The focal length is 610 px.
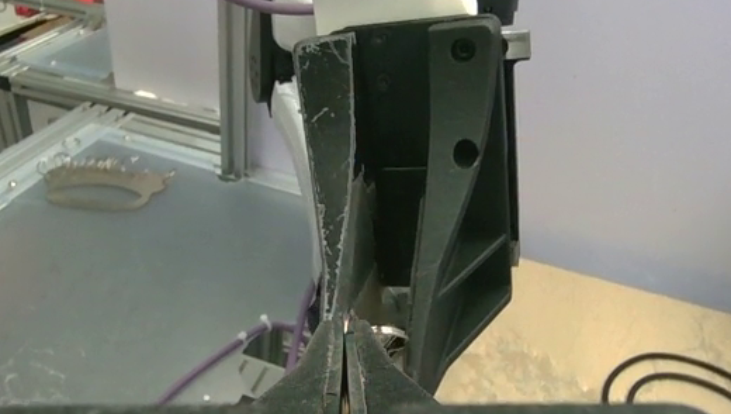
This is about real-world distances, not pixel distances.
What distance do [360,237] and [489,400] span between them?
0.42 meters

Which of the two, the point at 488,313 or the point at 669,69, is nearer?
the point at 488,313

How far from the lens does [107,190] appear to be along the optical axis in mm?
752

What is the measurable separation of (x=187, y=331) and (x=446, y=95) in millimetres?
462

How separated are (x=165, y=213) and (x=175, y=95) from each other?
0.33m

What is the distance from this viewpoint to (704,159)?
0.65 m

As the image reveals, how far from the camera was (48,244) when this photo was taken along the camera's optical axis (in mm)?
665

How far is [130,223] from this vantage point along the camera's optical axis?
0.71m

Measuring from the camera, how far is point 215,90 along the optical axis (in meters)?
0.94

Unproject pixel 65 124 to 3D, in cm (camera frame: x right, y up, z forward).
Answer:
(-43.3, 11.8, 86.6)

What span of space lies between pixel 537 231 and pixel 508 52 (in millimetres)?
566

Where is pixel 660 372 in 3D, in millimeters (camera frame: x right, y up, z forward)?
(293, -164, 611)

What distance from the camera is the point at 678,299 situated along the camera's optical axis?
72.6cm

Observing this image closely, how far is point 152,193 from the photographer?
29.74 inches

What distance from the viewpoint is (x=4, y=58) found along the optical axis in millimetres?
1136

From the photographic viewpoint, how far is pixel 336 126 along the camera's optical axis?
205mm

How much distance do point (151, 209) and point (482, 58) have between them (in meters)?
0.62

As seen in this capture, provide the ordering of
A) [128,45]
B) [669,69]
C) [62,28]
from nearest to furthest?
[669,69]
[128,45]
[62,28]

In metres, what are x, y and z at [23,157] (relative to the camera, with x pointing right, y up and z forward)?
(-0.449, 0.065, 0.787)

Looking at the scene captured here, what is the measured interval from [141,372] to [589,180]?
0.51m

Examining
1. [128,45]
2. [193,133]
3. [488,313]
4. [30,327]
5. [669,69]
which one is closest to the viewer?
[488,313]

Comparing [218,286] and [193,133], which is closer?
[218,286]

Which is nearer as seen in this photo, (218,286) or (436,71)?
(436,71)
